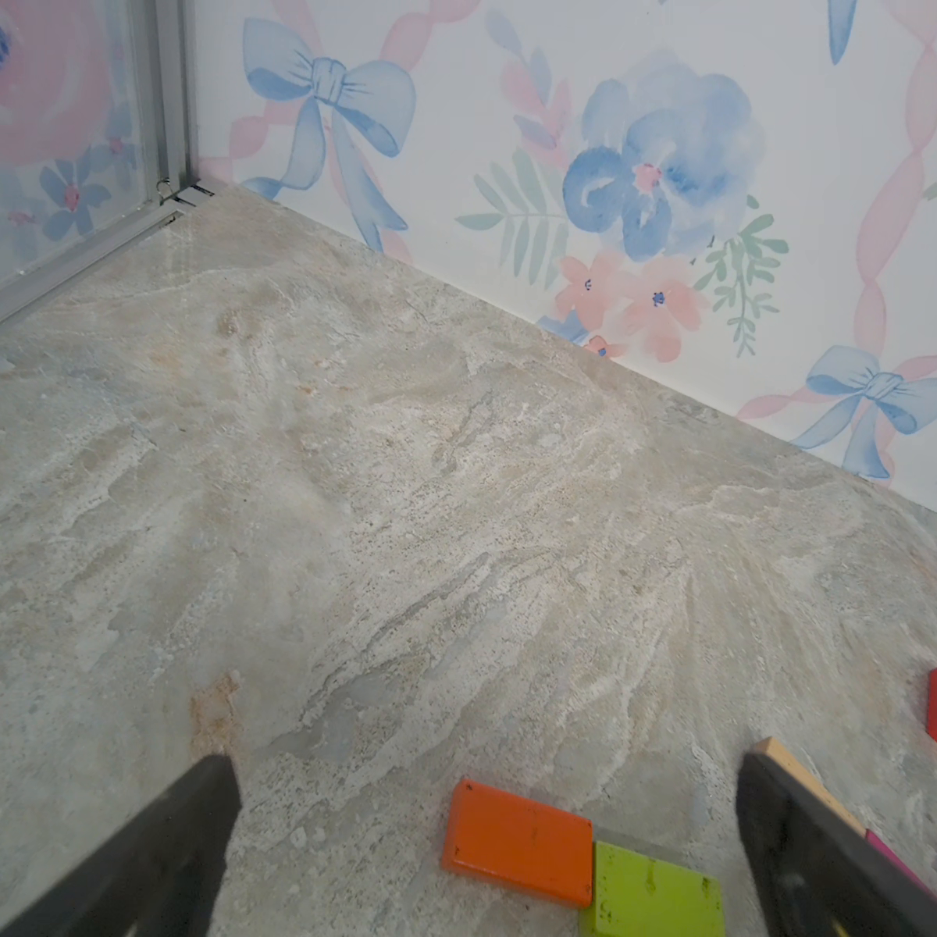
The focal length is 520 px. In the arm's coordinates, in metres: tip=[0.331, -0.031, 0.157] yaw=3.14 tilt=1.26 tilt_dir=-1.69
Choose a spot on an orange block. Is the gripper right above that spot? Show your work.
Orange block: pixel (517, 841)
Where the gripper would land: (353, 900)
Offset right in the image ≈ 0.060 m
Offset up in the image ≈ 0.018 m
Image right, in the arm's axes = (cos(yaw), sin(yaw)) = (cos(3.14), sin(3.14)) = (-1.000, 0.002)
Image up, in the arm's axes = (-sin(yaw), cos(yaw)) = (-0.002, -1.000)
Move = offset right * image right + offset up * image up = 0.060 * (-1.000, 0.002) + 0.018 * (-0.002, -1.000) = (-0.060, -0.018) m
Goal = tip + move = (0.331, -0.031) + (-0.060, -0.018) = (0.271, -0.049) m
Distance to move = sqrt((-0.060)^2 + (-0.018)^2) = 0.063 m
Lined up (within 0.02 m)? 0.063 >= 0.02, so no
